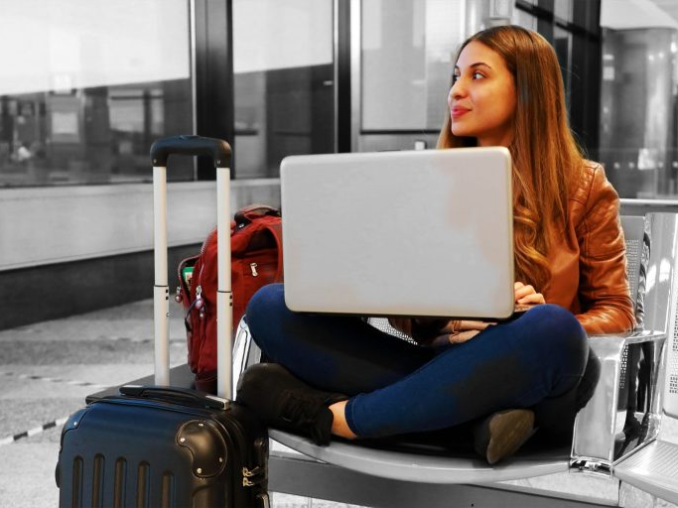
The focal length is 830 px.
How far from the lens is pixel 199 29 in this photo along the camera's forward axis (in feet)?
19.6

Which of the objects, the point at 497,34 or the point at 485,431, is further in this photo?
the point at 497,34

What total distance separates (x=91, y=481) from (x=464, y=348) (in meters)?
0.57

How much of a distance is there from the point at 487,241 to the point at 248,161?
19.0 feet

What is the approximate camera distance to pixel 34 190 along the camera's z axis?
14.8 ft

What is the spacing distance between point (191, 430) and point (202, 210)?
4.77 meters

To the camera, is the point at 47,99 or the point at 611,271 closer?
the point at 611,271

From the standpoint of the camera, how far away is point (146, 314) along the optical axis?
482 cm

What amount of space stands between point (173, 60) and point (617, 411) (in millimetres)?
5225

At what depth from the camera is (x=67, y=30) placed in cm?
494

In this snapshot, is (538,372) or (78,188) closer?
(538,372)

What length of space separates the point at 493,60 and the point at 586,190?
27cm

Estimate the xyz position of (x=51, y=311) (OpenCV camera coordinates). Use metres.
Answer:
(-1.59, 0.32, 4.61)

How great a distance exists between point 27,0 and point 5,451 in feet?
10.1

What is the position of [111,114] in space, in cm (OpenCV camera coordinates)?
(-148, -91, 541)

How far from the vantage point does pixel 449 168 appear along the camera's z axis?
3.48 feet

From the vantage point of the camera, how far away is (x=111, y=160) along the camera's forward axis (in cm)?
543

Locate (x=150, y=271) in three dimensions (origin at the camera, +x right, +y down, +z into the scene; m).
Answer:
(-1.21, 0.11, 5.31)

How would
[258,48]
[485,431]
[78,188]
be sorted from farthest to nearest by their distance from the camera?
[258,48], [78,188], [485,431]

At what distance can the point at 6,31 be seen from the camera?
4466 mm

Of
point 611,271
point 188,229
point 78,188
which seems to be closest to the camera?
point 611,271

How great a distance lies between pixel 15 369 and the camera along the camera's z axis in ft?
11.1

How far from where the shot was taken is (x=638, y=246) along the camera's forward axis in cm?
155
